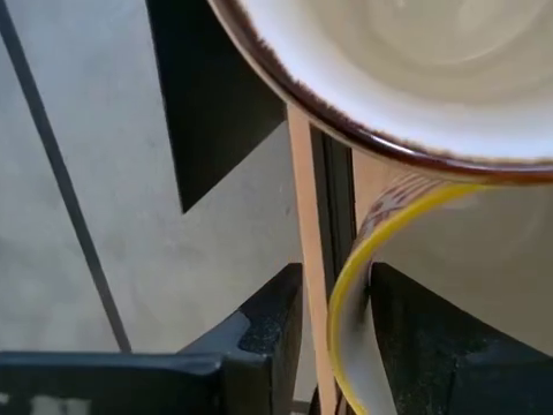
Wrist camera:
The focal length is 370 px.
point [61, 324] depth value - 170 centimetres
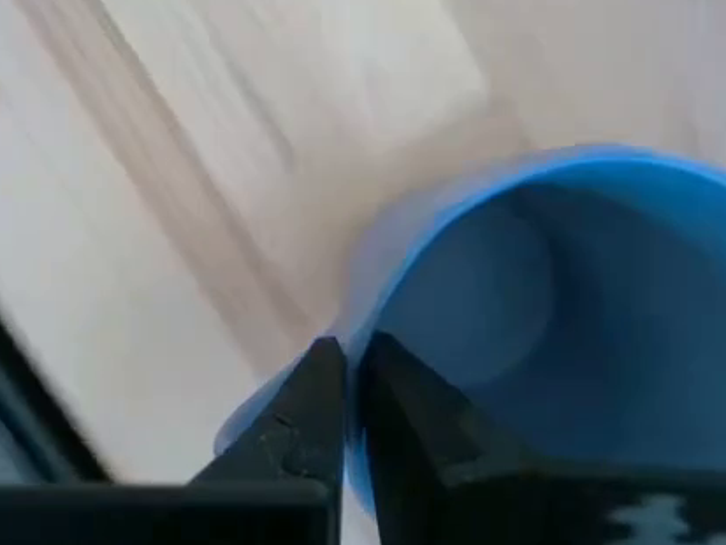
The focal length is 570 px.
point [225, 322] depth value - 20 centimetres
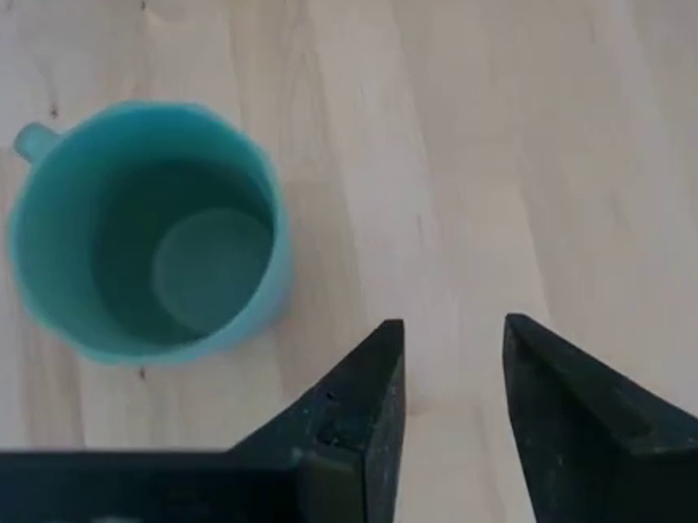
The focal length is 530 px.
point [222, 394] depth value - 26 centimetres
